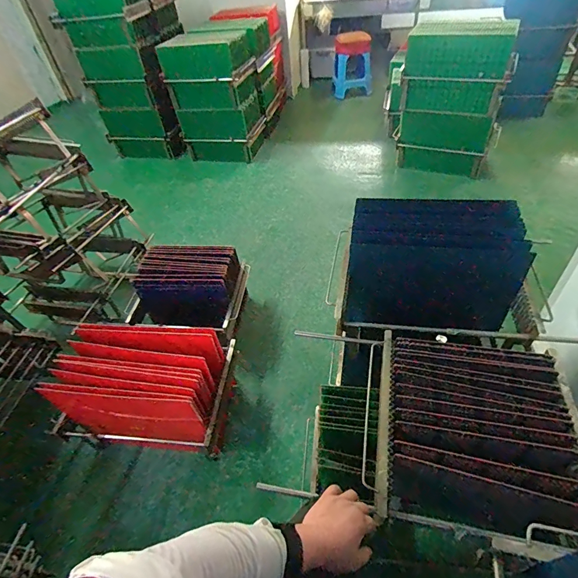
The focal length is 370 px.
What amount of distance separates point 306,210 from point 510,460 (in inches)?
83.93

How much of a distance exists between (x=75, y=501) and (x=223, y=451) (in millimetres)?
542

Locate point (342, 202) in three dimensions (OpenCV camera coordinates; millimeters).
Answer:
(378, -613, 2621)

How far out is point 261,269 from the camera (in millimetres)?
2194

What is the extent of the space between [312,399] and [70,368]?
0.922 metres

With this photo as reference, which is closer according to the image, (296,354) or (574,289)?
(574,289)

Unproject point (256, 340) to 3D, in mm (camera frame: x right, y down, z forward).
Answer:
(-162, 254, 1818)

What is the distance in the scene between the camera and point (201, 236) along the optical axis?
252.9 centimetres

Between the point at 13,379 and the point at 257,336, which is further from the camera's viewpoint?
the point at 257,336

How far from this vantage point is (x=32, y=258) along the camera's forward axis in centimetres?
164.0

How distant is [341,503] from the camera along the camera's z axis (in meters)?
0.598

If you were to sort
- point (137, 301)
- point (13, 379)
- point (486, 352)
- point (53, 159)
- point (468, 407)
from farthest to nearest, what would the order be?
point (53, 159) > point (137, 301) > point (13, 379) > point (486, 352) > point (468, 407)

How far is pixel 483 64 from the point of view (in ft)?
7.373

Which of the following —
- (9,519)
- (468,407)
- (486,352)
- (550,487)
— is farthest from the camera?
(9,519)

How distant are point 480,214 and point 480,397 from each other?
537mm

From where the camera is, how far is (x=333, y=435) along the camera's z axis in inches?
41.47

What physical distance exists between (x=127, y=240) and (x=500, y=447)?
214.1cm

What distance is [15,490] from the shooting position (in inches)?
51.61

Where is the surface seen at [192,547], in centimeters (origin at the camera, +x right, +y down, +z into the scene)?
(-10.2, 27.3, 39.1)

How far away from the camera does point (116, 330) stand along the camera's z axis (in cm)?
140.0

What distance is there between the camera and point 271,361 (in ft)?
5.645

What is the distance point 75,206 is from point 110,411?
1.363 meters
